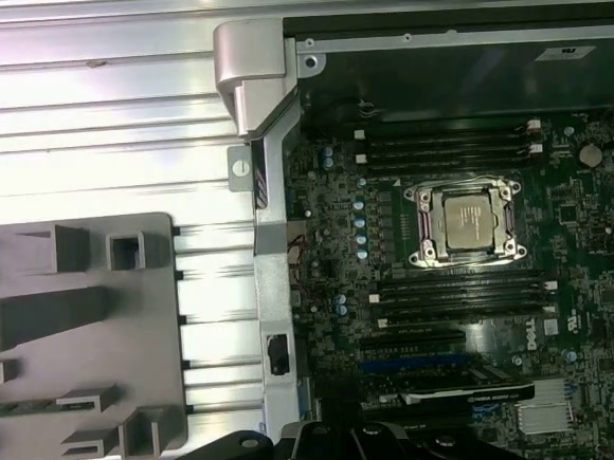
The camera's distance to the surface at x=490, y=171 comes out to 361 millimetres.
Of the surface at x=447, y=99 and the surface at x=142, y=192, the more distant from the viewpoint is the surface at x=142, y=192.
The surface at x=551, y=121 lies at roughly 366 millimetres from the camera.
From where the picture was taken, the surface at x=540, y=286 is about 347 millimetres away.
